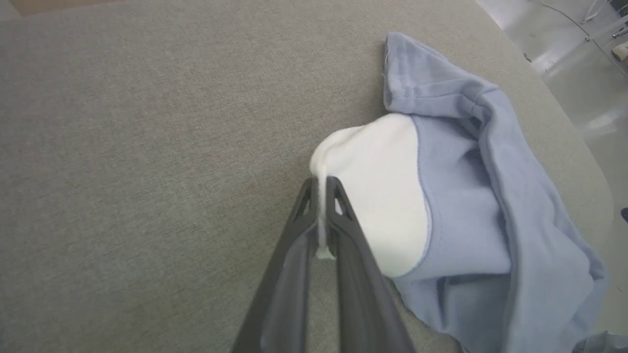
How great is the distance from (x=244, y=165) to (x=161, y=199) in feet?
0.18

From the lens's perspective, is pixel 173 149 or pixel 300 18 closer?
pixel 173 149

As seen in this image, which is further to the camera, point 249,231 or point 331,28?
point 331,28

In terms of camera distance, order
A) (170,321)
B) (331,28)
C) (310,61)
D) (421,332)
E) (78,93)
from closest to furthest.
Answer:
(170,321)
(78,93)
(421,332)
(310,61)
(331,28)

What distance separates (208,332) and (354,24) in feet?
0.98

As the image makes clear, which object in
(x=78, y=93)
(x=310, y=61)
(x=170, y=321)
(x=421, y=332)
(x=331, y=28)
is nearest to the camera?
(x=170, y=321)

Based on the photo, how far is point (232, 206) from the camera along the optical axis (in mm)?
154

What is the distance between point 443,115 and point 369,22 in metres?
0.15

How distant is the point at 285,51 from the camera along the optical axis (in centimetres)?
21.5

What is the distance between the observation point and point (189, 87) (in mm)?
174

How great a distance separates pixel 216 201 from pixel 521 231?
206 mm

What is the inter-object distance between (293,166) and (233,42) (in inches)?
4.79

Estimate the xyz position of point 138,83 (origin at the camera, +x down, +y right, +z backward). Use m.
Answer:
(-0.058, -0.122, -0.164)

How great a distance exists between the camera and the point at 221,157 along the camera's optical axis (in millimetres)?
163

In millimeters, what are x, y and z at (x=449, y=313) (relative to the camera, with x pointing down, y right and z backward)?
(114, 105, -178)

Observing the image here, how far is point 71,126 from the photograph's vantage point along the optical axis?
0.465ft

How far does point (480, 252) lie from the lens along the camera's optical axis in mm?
155

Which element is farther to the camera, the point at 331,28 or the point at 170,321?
the point at 331,28

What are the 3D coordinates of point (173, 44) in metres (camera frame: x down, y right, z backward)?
(-0.096, -0.109, -0.185)

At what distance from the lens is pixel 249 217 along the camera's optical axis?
0.15 metres

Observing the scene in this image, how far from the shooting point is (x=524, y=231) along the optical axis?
0.521ft

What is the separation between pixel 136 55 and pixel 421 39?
0.965 feet

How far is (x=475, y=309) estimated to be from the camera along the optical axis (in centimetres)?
17.5
